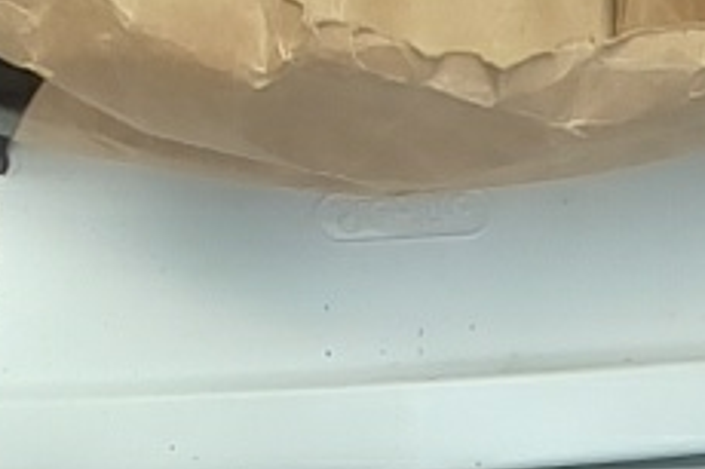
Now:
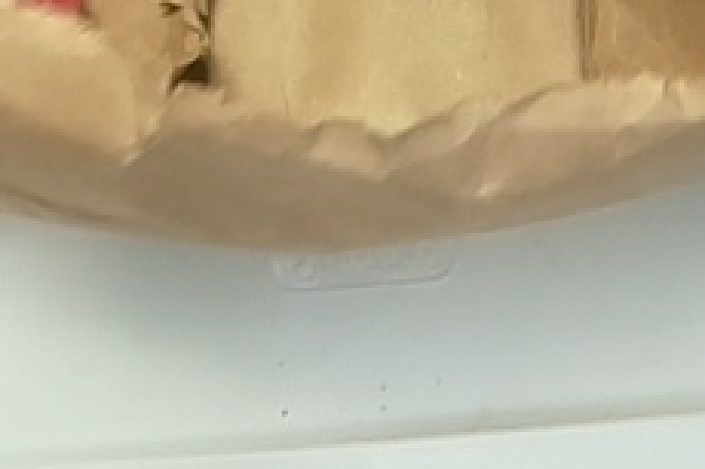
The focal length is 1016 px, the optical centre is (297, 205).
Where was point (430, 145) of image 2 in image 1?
[535, 78]
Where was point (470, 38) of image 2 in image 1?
[509, 11]
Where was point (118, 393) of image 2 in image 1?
[171, 333]
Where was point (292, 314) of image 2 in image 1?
[337, 262]
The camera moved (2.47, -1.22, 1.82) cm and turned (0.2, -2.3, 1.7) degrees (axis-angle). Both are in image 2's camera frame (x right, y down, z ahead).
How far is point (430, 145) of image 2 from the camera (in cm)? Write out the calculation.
In image 1: (535, 78)
Lens distortion: small
Corrected for the turn = (535, 78) rotated by (-0.2, 2.3, -1.7) degrees = (574, 73)
Shift in x = 574 - 430 = 144 px
Pixels from centre = 574 - 297 = 277 px
Depth = (focal length * move right - pixels from centre * move ahead) / shift = (1016 * 2.47 - 277 * 1.82) / 144 = (2509.52 - 504.14) / 144 = 2005.38 / 144 = 13.9 cm
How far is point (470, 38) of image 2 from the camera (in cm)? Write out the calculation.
In image 1: (509, 11)
Lens distortion: small
Corrected for the turn = (509, 11) rotated by (-0.2, 2.3, -1.7) degrees = (546, 6)
Shift in x = 546 - 470 = 76 px
Pixels from centre = 546 - 297 = 249 px
Depth = (focal length * move right - pixels from centre * move ahead) / shift = (1016 * 2.47 - 249 * 1.82) / 76 = (2509.52 - 453.18) / 76 = 2056.34 / 76 = 27.1 cm
